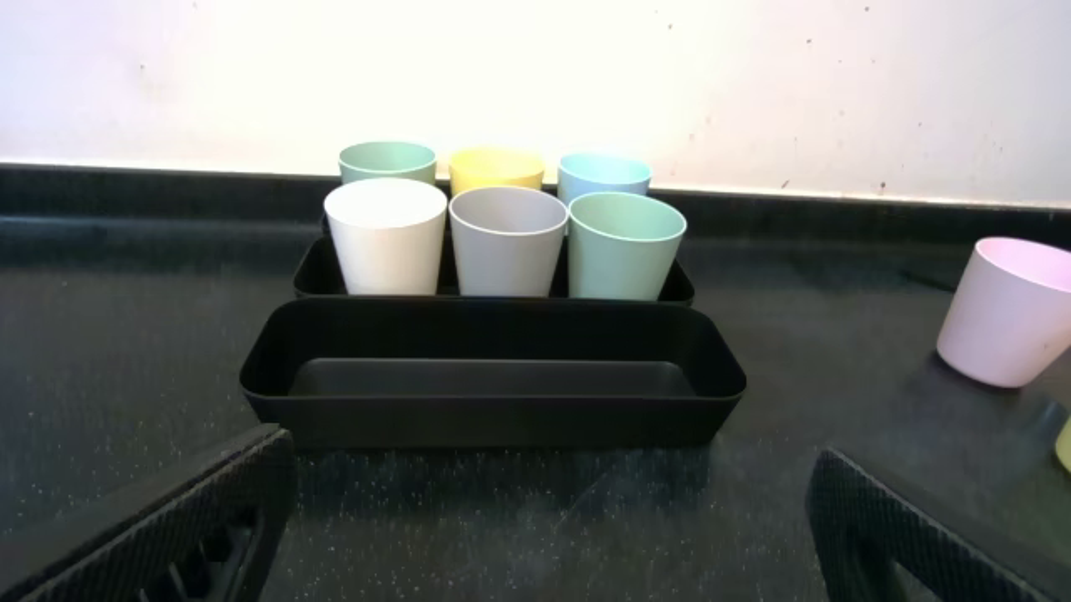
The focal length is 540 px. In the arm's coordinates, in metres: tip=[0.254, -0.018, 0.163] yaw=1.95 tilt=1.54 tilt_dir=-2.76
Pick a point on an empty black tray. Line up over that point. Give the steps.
Empty black tray: at (494, 377)
Going straight down, the gripper lands: below the image
Error right in the image: about -0.023 m
Error up in the image: about 0.209 m
Image right, in the arm's axes = (cos(yaw), sin(yaw)) = (cos(1.95), sin(1.95)) = (-0.370, 0.929)
Image up, in the arm's axes = (-sin(yaw), cos(yaw)) = (-0.929, -0.370)
Move = error right * image right + error up * image up = -0.023 * (-0.370, 0.929) + 0.209 * (-0.929, -0.370) = (-0.186, -0.099) m
New position = tip + move = (0.254, -0.018) + (-0.186, -0.099) = (0.068, -0.117) m
Length of the move = sqrt((-0.186)^2 + (-0.099)^2) = 0.211 m
Lined up before moving (within 0.02 m)? 0.211 >= 0.02, so no
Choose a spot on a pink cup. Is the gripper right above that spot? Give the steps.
Pink cup: at (1008, 313)
Going straight down, the gripper lands: below the image
Error right in the image: about 0.308 m
Error up in the image: about 0.260 m
Image right, in the arm's axes = (cos(yaw), sin(yaw)) = (cos(1.95), sin(1.95)) = (-0.370, 0.929)
Image up, in the arm's axes = (-sin(yaw), cos(yaw)) = (-0.929, -0.370)
Move = error right * image right + error up * image up = 0.308 * (-0.370, 0.929) + 0.260 * (-0.929, -0.370) = (-0.356, 0.190) m
New position = tip + move = (0.254, -0.018) + (-0.356, 0.190) = (-0.102, 0.172) m
Length of the move = sqrt((-0.356)^2 + 0.190^2) = 0.404 m
Lined up (within 0.02 m)? 0.404 >= 0.02, so no
